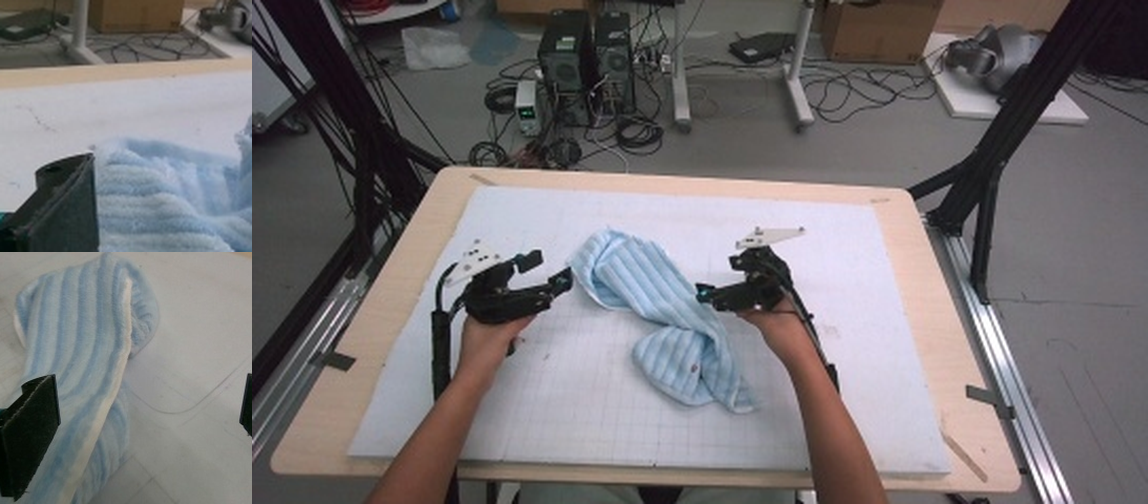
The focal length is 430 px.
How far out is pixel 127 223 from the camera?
0.192 metres

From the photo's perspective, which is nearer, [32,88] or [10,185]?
[10,185]

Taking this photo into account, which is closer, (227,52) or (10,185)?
(10,185)

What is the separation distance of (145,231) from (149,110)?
168mm

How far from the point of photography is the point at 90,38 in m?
2.342

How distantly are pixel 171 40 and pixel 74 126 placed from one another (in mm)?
2239

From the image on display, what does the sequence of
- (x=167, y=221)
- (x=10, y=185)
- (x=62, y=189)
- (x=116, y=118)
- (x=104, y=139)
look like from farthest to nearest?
(x=116, y=118), (x=104, y=139), (x=10, y=185), (x=167, y=221), (x=62, y=189)

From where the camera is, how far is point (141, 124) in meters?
0.322

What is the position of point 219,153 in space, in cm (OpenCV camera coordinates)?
(6.6, 1.9, 29.7)

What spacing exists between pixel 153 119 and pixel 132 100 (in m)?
0.033

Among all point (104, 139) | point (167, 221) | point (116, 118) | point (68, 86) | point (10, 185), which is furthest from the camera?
point (68, 86)

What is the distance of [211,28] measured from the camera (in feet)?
8.713

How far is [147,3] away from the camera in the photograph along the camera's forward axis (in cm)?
244.6

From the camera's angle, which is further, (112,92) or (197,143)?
(112,92)

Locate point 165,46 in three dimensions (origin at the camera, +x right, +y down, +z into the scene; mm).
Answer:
(222, -429, 2380)

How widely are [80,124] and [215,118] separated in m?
0.108

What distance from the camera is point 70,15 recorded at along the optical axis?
2.397 metres

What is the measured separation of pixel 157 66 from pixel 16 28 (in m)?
1.904

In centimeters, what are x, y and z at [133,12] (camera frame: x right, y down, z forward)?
(5.4, -61.7, 245.0)

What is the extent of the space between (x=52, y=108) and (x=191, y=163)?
119 millimetres

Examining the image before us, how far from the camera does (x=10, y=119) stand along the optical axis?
30.7cm

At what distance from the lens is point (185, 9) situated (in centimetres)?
288.3

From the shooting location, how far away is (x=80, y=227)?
0.298 feet
